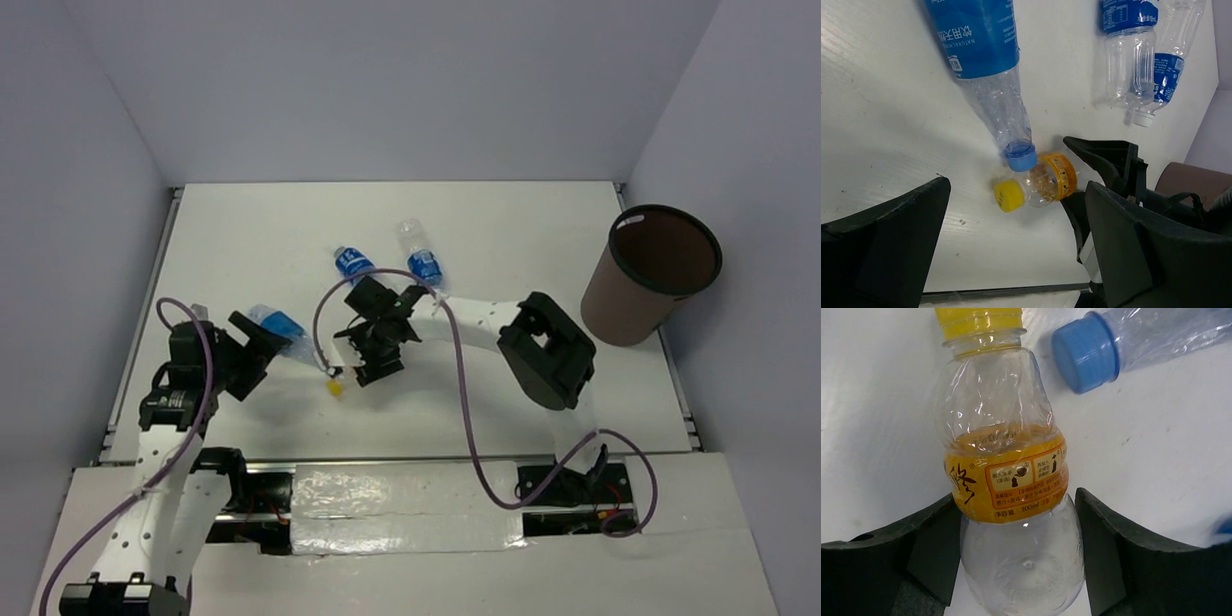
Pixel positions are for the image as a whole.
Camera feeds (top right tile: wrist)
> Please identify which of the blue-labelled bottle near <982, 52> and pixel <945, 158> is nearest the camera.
the blue-labelled bottle near <982, 52>
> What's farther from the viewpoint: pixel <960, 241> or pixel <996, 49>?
pixel <960, 241>
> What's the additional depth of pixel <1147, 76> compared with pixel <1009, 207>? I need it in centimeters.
roughly 4.9 centimeters
